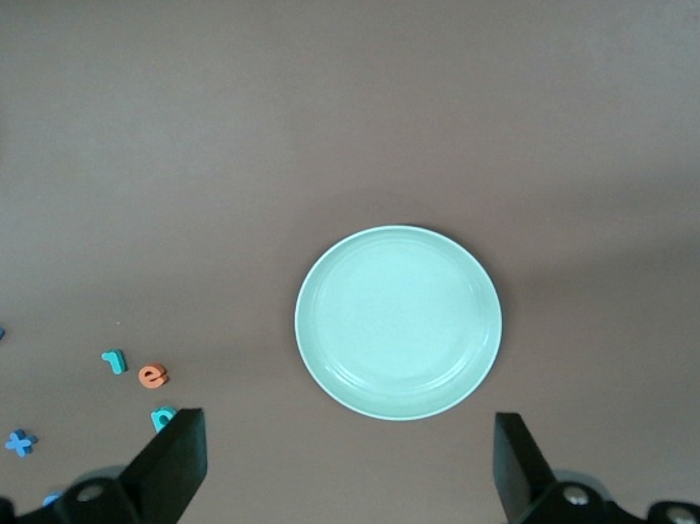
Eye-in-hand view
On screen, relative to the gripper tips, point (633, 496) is lower.
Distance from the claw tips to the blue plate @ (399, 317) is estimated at 0.327 m.
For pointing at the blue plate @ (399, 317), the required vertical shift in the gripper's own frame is down.
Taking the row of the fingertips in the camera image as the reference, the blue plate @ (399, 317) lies above it.
